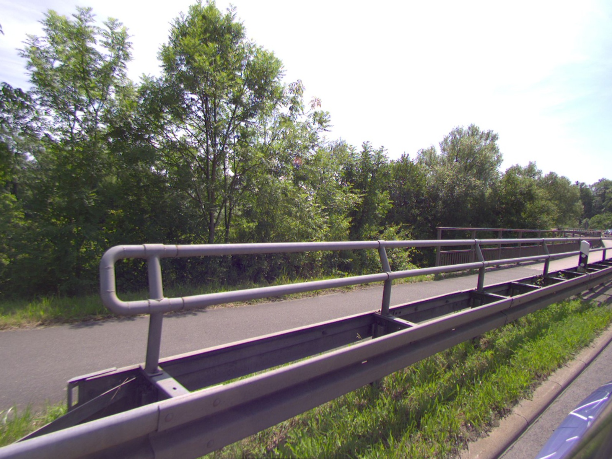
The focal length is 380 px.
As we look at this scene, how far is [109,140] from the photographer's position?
7.20m

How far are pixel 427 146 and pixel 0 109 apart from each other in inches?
1802

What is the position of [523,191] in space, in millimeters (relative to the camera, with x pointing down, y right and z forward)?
(-3509, 20874, 38363)

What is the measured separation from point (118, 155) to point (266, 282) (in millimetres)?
3726

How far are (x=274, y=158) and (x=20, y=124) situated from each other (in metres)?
4.69

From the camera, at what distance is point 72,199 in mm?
6174

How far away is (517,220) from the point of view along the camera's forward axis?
37.2m

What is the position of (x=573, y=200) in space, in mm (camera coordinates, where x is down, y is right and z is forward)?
(-4857, 45508, 68607)

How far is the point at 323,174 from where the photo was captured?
11.9 meters

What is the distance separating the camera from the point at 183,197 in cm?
851

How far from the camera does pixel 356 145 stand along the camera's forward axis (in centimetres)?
1372

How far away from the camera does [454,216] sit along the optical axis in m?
39.3

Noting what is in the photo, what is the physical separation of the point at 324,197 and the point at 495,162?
32236 mm

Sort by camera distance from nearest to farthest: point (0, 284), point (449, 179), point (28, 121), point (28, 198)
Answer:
point (28, 198) < point (0, 284) < point (28, 121) < point (449, 179)

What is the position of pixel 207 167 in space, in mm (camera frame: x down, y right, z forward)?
(-1362, -2252, 8521)

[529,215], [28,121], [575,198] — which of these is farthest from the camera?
[575,198]

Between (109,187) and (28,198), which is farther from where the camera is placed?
(109,187)

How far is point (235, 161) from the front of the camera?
9214 mm

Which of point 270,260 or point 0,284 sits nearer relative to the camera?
point 0,284

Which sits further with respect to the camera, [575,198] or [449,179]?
[575,198]

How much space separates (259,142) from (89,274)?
4849 millimetres

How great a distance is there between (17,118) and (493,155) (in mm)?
39617

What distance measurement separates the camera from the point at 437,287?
8010 mm
